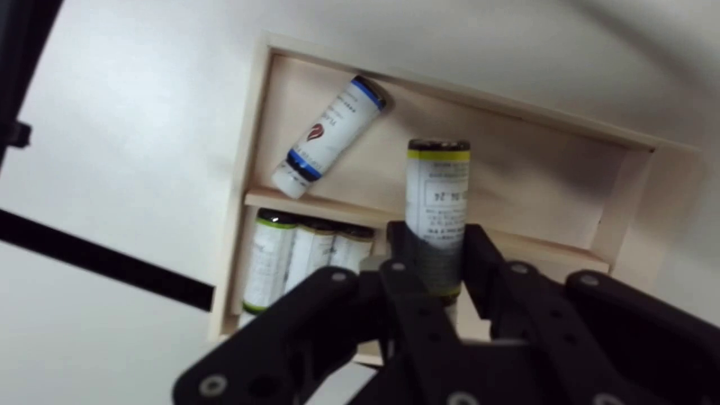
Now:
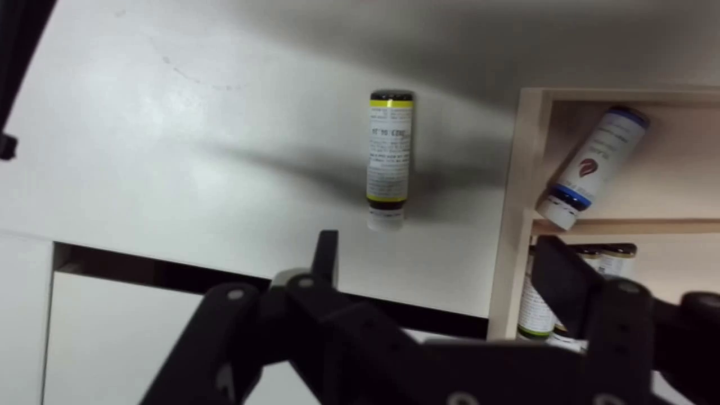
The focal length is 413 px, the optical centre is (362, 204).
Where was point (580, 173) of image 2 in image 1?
[308, 137]
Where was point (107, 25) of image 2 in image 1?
out of view
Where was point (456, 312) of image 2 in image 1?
[177, 273]
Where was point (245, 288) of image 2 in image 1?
on the gripper
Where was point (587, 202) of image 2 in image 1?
[314, 172]
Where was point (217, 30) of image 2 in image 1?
out of view
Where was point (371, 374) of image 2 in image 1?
on the gripper
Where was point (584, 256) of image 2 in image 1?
[307, 231]
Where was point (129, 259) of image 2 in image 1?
out of view
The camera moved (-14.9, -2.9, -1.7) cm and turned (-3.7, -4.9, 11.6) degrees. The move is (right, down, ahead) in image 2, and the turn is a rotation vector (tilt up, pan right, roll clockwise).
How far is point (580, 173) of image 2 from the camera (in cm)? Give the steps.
Match in image 1: (308, 137)
Lens distortion: small
Without the rotation = (308, 137) rotated by (3.7, 4.9, -11.6) degrees = (328, 119)
Shift in x = 328 - 580 = -252 px
Pixels from centre = 328 - 362 = -34 px
Depth = (focal length * move right - pixels from centre * move ahead) / shift = (413 * (-14.9) - (-34) * (-1.7)) / (-252) = (-6153.7 - 57.8) / (-252) = -6211.5 / (-252) = 24.6 cm
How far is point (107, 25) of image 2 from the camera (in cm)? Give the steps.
Match in image 1: out of view, so can't triangulate
Depth: about 21.2 cm
